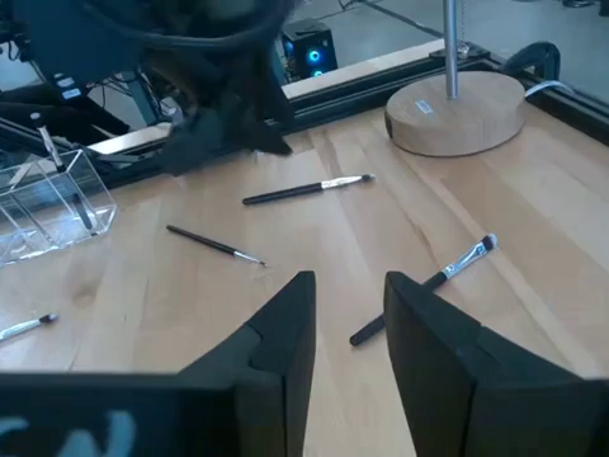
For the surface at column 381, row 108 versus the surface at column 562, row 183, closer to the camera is the surface at column 562, row 183.
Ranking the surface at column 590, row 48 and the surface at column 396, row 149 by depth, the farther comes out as the surface at column 590, row 48.
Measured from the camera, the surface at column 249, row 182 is 46.9 cm away.
